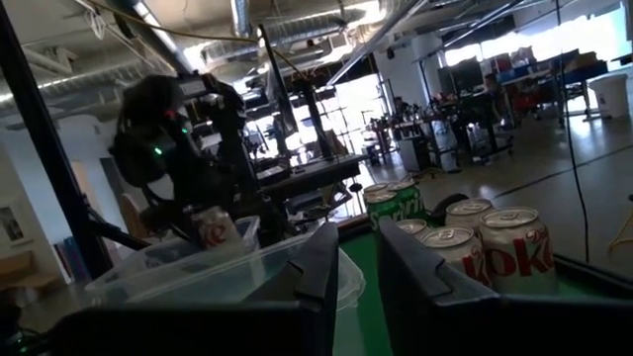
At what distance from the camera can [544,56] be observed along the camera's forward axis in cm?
461.8

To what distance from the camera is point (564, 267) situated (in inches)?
15.74

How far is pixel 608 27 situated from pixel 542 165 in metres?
2.314

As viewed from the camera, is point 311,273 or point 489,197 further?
point 489,197

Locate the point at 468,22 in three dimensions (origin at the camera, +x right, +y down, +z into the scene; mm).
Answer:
(2280, -2400, 4875)

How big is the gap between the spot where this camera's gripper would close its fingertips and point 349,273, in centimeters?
16.4

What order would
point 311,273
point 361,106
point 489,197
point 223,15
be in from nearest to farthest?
point 311,273
point 489,197
point 223,15
point 361,106

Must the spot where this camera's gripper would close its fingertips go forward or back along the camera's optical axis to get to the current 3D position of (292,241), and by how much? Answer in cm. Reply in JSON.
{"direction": "forward", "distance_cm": 29.0}

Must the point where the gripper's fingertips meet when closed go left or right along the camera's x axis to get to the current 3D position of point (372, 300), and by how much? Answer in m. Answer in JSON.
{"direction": "right", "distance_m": 0.070}

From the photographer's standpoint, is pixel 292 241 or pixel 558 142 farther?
pixel 558 142

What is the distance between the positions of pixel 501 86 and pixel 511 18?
1.026 m

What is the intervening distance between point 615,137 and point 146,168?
4.732m

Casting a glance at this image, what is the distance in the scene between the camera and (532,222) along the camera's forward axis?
0.314 m

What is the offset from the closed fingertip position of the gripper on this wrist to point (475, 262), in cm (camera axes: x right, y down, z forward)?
(14.2, 6.2, 20.3)

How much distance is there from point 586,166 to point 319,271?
12.819 feet

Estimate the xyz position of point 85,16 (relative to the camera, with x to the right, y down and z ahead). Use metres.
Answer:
(-2.262, -1.586, 3.097)

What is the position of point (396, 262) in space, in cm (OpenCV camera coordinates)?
(1.9, 2.1, 8.0)

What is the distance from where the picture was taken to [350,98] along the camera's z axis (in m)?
4.957

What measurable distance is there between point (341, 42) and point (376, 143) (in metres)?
1.641

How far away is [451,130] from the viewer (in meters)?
4.351

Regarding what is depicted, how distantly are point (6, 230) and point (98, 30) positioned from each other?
2.791 metres

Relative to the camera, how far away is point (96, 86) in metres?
3.864

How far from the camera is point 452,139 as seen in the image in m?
4.359

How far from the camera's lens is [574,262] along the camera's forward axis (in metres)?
0.399

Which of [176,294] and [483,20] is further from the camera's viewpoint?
[483,20]

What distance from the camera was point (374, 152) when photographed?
196.54 inches

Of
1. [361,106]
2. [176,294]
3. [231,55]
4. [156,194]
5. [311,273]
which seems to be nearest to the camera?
[311,273]
